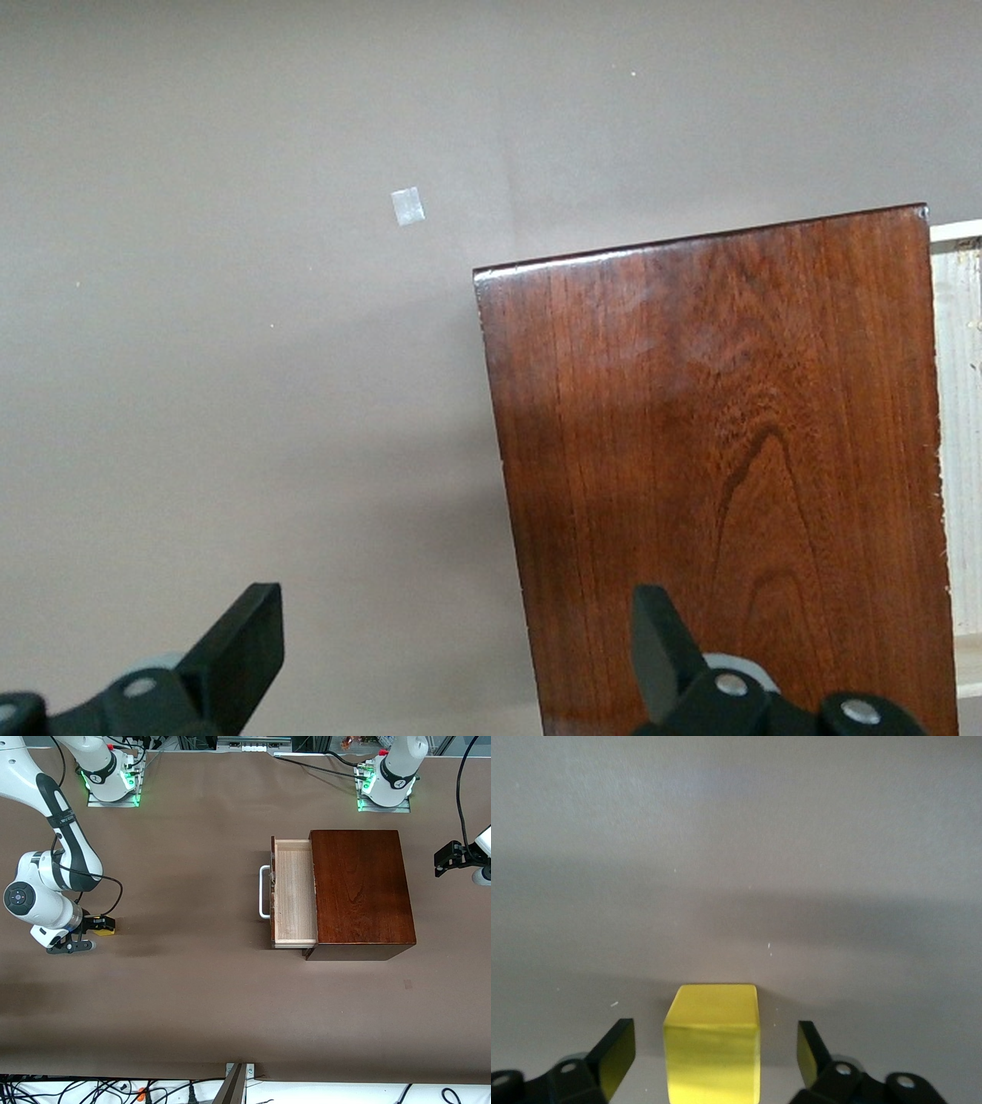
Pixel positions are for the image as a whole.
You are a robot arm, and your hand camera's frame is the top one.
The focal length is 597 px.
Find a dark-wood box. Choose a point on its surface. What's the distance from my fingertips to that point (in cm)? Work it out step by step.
Where the fingertips would meet: pixel (457, 599), depth ≈ 16.4 cm
Dark-wood box: pixel (721, 475), depth ≈ 34.6 cm
Ahead = object depth - fingertip depth = 34.6 - 16.4 = 18.2 cm
Right of the fingertips ≈ 14.2 cm
Down from the fingertips ≈ -0.3 cm
Straight-line distance = √(ahead² + right² + down²) = √(18.2² + 14.2² + (-0.3)²) = 23.1 cm
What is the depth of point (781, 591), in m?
0.35
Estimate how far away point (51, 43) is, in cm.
51.8
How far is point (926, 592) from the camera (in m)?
0.35
